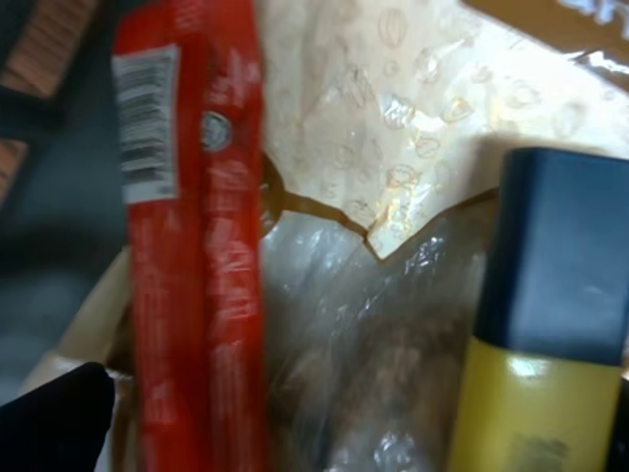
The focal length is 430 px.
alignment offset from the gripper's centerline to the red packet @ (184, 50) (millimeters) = 26 to the left / 69 up
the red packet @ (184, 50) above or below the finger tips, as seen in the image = above
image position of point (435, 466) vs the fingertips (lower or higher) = lower
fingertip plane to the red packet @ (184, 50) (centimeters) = 1
